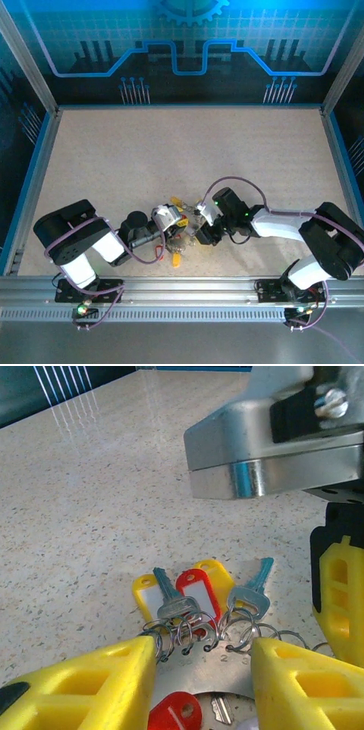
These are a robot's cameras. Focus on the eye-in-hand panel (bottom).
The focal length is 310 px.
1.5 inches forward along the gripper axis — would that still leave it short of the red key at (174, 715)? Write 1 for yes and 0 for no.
0
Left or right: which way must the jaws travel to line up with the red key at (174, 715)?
Should be left.
